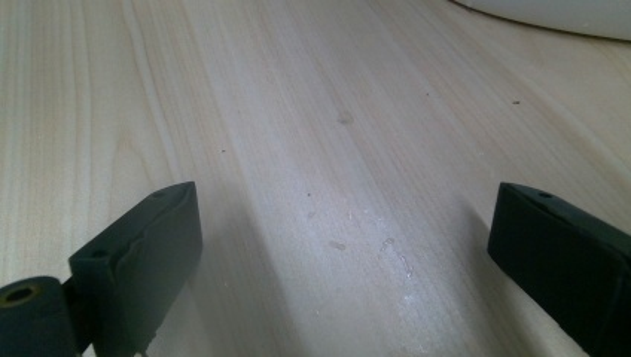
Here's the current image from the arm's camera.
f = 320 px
- Measure how much further back pixel x=338, y=107 is relative to pixel x=168, y=207. Tell me briefly.
- Taking pixel x=168, y=207 as the reference, pixel x=338, y=107 is farther away by 5.1cm.
- For this image, is the table at x=298, y=112 less than 20cm away from the camera? Answer yes or no.
- yes
- Which is the more distant of pixel x=514, y=107 and pixel x=130, y=231? Tell me briefly.
- Between pixel x=514, y=107 and pixel x=130, y=231, the greater distance from the camera belongs to pixel x=514, y=107.
